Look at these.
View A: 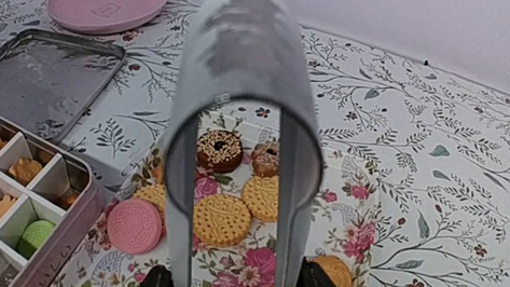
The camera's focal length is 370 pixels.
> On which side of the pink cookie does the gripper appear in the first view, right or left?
Right.
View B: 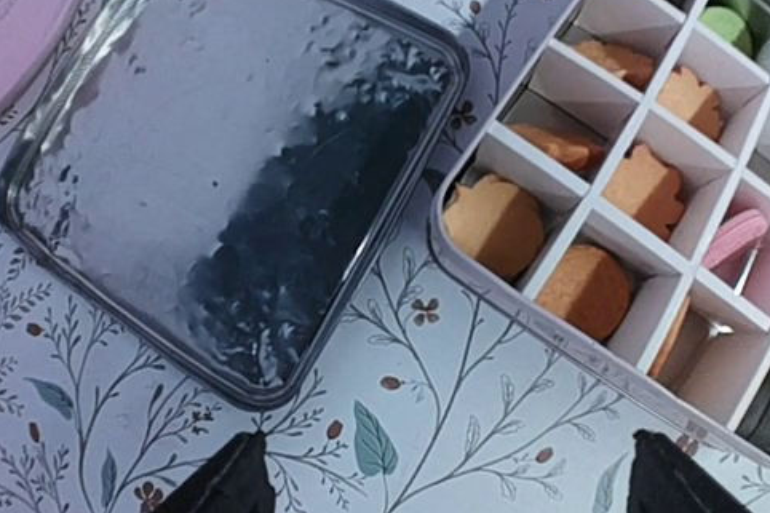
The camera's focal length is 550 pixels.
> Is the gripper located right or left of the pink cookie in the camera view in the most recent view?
Left.
